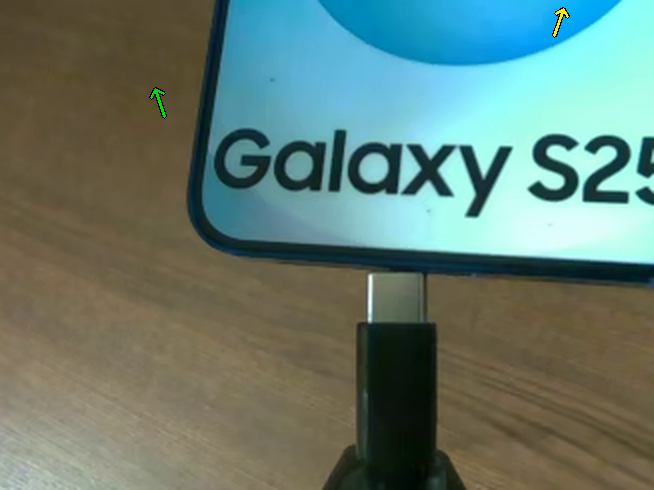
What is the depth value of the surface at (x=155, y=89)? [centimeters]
46.5 cm
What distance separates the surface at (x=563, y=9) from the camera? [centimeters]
8.4 cm
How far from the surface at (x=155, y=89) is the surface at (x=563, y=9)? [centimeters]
41.6 cm
